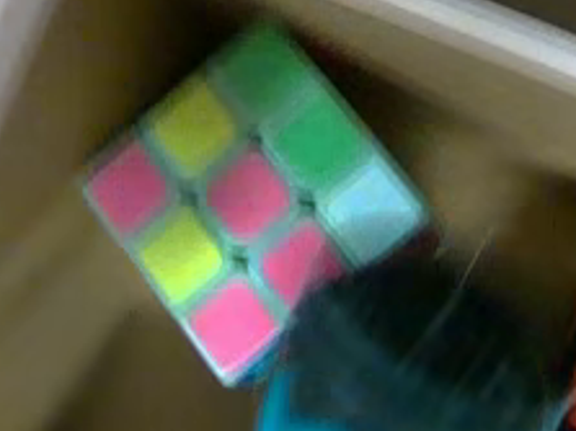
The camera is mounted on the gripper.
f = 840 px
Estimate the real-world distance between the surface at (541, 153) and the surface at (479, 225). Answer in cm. 2.9 cm.
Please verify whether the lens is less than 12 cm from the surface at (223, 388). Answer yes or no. No.
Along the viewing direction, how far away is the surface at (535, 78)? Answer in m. 0.148 m.
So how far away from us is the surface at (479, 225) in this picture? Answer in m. 0.230 m.
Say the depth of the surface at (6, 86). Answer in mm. 165 mm.
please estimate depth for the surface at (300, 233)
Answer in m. 0.189 m.
